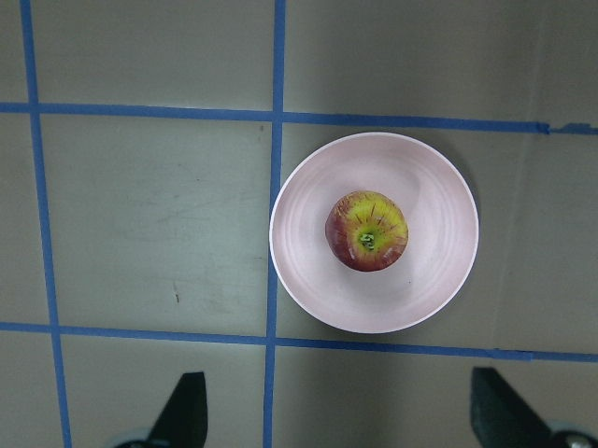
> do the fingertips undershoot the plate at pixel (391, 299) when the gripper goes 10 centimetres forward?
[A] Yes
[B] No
A
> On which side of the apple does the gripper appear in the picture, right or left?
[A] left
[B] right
A
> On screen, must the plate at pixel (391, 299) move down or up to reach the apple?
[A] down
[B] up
B
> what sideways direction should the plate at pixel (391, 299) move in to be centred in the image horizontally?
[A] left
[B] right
A
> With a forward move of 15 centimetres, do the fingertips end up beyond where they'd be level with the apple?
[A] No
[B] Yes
A
